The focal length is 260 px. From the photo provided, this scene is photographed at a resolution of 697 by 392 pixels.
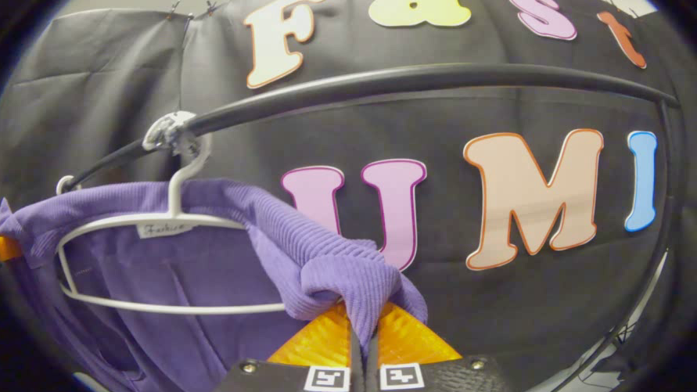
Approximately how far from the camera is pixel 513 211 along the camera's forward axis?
0.397 meters

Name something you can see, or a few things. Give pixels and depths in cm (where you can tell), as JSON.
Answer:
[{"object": "rail", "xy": [422, 77], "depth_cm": 13.1}, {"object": "hanger", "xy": [176, 199]}, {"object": "garment", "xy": [195, 282]}]

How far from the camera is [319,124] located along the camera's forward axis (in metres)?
0.506

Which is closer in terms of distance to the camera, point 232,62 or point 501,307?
point 501,307

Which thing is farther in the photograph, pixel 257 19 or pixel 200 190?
pixel 257 19

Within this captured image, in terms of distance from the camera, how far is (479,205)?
1.402ft

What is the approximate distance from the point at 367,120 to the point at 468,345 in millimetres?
667

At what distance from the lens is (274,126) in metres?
0.537

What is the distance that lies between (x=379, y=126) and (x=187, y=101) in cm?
54.2

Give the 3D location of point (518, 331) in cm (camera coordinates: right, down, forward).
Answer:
(43.2, 40.1, 44.0)

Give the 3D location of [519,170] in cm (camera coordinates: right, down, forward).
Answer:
(31.1, -5.4, 37.7)

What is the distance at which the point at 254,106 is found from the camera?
0.149 meters

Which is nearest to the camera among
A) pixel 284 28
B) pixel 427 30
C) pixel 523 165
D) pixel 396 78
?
pixel 396 78

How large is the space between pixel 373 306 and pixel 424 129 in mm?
415

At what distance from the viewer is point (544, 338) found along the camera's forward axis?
0.416m

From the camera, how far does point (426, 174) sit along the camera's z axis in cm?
45.3

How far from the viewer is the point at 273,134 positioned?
54.0 cm

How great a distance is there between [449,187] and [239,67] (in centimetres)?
61.9
